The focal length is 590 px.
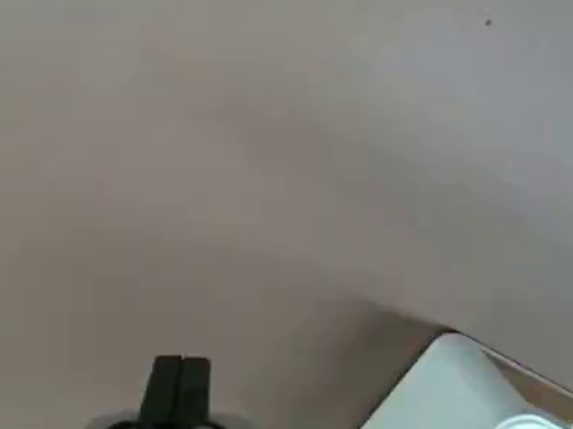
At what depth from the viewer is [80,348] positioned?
0.415 metres

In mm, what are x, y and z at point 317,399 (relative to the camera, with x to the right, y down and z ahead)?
(23, 145, 465)

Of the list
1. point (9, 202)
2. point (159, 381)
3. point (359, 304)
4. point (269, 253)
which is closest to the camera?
point (159, 381)

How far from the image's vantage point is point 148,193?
1.242 feet

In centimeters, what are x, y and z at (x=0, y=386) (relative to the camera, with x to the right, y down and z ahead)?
(-21.3, 12.9, 41.6)

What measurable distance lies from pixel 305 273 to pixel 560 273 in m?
0.189

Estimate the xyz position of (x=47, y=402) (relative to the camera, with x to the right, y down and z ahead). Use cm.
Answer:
(-18.1, 14.4, 42.8)

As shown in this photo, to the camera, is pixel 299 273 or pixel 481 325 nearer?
pixel 299 273

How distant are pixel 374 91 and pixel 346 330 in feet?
0.584

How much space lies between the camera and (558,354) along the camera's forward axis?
1.589 feet

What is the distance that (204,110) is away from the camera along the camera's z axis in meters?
0.364

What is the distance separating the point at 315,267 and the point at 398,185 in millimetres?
80

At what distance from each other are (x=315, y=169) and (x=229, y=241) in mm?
76

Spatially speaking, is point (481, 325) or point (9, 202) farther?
point (481, 325)

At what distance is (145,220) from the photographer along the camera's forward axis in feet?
1.264

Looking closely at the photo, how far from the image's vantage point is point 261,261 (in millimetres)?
411

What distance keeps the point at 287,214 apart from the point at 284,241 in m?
0.020

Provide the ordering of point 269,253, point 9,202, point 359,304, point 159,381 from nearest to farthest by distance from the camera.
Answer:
point 159,381 → point 9,202 → point 269,253 → point 359,304

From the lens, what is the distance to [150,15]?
33.7 cm

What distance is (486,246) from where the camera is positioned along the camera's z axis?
435 mm

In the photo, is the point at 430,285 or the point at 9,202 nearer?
the point at 9,202

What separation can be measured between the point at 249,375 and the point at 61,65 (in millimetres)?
262

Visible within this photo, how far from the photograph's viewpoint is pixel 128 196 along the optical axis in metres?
0.377
